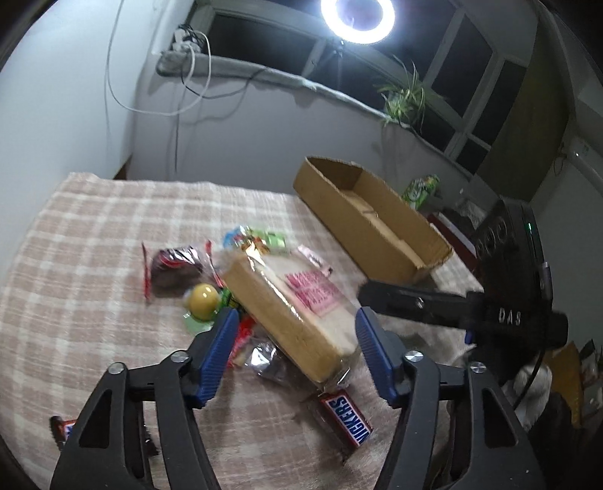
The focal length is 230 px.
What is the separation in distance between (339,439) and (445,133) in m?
2.290

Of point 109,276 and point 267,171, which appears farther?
point 267,171

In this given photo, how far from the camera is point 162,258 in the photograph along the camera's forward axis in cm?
15.8

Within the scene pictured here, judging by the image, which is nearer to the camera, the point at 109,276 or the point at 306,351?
the point at 306,351

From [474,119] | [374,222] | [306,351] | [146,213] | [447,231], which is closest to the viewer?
[306,351]

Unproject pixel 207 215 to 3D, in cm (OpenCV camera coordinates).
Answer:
(-10.7, -4.2, 25.8)

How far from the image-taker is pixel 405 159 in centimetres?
82.2

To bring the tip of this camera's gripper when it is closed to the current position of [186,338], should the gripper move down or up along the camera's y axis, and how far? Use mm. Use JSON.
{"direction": "down", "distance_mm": 31}

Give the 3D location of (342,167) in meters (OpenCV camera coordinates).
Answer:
(0.084, -0.156, 0.413)

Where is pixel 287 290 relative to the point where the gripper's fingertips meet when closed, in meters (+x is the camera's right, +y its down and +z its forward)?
(-0.006, -0.010, 0.016)

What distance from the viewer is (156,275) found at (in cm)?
15.8

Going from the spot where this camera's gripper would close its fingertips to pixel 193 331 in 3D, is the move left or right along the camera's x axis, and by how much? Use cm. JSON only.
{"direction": "left", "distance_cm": 7.9}

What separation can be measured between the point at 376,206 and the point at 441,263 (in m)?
0.192

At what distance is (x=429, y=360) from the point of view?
2.74 inches

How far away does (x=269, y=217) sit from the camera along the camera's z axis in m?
0.302

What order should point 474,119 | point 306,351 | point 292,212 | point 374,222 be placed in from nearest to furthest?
point 306,351 → point 292,212 → point 374,222 → point 474,119

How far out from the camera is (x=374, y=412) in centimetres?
15.3

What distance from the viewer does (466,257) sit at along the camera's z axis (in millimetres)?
741

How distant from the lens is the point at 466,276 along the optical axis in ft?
1.350

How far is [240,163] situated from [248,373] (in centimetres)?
65.1

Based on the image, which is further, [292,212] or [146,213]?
[292,212]

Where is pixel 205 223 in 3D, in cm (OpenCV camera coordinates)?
(-10.4, -3.1, 24.8)

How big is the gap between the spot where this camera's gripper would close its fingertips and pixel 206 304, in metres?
0.078

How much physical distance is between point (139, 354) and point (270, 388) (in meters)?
0.099

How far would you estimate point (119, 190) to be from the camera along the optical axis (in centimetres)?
22.5

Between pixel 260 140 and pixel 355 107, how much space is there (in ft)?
1.069

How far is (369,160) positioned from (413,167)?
242 millimetres
